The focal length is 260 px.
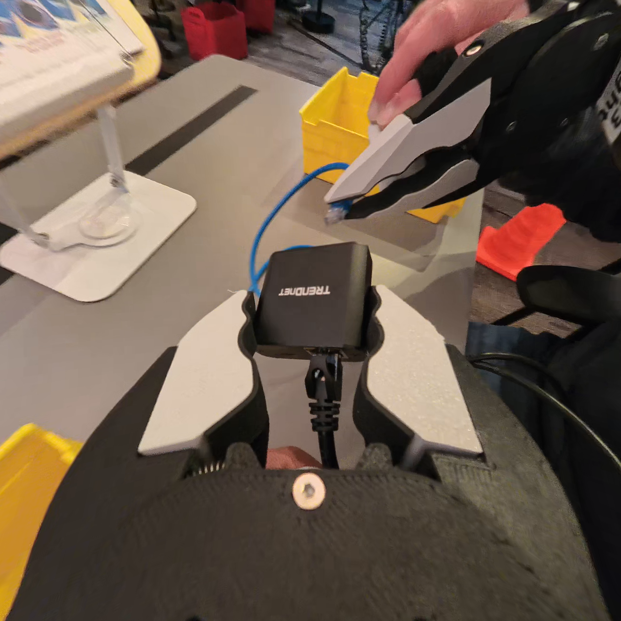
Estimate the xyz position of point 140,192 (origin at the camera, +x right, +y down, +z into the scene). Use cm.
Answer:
(-27.5, -19.0, 42.2)

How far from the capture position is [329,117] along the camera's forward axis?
1.689 feet

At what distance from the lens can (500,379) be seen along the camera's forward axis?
0.350 meters

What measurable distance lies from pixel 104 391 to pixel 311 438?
22.8 centimetres

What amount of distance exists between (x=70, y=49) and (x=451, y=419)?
42.7 centimetres

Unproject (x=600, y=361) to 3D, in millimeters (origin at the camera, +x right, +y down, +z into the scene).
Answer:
(295, 52, 265)

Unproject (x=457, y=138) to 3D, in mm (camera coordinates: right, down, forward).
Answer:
(87, -102, 154)

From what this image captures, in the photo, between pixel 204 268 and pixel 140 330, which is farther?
pixel 204 268

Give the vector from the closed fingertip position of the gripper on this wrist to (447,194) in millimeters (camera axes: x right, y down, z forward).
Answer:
(99, -74, 47)

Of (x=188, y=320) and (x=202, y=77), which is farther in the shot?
(x=202, y=77)

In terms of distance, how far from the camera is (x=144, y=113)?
535mm

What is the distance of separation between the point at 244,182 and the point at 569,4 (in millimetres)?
432

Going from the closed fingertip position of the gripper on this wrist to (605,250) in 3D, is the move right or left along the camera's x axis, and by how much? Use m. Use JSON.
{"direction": "right", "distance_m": 1.806}

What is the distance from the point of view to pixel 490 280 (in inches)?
53.74

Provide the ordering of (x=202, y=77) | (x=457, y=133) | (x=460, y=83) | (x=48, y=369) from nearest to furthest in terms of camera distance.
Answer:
(x=460, y=83), (x=457, y=133), (x=48, y=369), (x=202, y=77)

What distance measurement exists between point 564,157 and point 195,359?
365 millimetres

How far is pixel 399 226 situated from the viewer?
45.6 cm

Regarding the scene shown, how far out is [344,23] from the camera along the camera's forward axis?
308.4cm

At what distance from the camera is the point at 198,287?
35.4 cm

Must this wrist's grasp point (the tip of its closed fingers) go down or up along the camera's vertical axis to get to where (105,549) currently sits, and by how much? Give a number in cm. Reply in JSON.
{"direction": "down", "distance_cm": 4.9}

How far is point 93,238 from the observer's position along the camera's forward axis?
1.191 ft

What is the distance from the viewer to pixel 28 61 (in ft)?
0.750

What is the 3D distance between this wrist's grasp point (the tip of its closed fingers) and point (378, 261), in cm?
29.7

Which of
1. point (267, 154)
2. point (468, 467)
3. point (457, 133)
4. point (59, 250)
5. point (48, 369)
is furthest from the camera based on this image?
point (267, 154)

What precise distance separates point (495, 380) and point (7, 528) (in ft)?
1.646

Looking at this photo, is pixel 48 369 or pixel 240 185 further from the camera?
pixel 240 185

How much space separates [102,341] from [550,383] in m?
0.523
